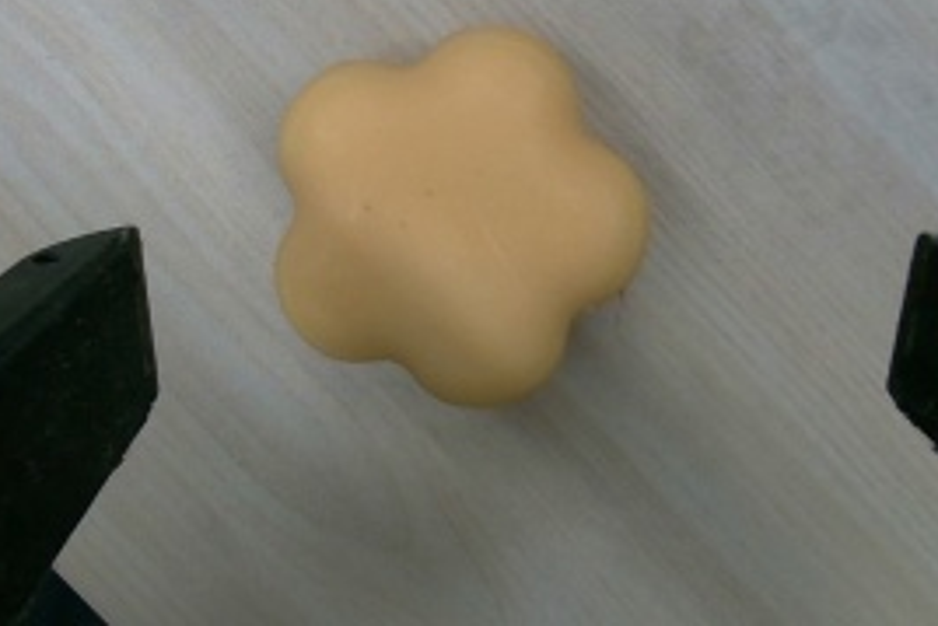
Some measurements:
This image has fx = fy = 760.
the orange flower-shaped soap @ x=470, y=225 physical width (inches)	2.2
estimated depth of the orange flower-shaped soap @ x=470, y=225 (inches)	4.7
